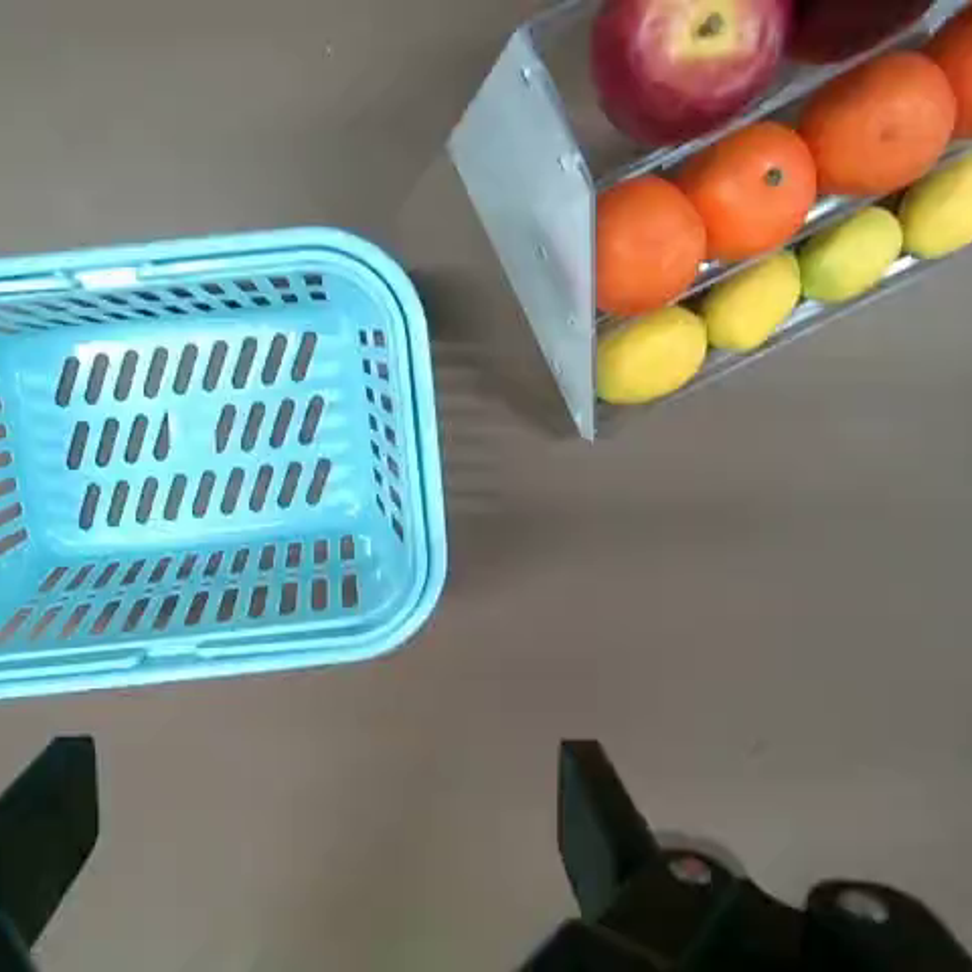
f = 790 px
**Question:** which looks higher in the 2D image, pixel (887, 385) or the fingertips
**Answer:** pixel (887, 385)

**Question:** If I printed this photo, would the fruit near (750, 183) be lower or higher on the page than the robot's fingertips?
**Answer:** higher

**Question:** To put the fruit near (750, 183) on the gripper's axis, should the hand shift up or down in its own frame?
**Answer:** up

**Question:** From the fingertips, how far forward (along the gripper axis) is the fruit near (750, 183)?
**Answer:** 295 millimeters

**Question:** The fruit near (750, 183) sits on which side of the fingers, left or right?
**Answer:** right

